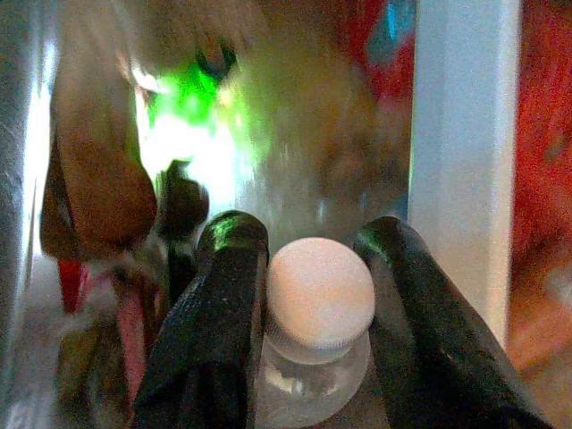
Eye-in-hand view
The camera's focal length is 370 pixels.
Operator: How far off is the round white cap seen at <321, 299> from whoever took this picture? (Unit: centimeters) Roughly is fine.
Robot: Estimated at 8 centimeters.
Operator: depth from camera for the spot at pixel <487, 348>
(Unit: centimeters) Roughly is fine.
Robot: I'd say 6 centimeters.
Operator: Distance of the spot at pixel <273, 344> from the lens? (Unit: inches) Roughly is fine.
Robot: I'd estimate 3 inches.
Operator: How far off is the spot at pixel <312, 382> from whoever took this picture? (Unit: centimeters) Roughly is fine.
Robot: Maybe 10 centimeters.
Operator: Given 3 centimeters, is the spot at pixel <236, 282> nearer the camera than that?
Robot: nope
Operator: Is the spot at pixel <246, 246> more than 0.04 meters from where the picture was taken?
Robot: yep
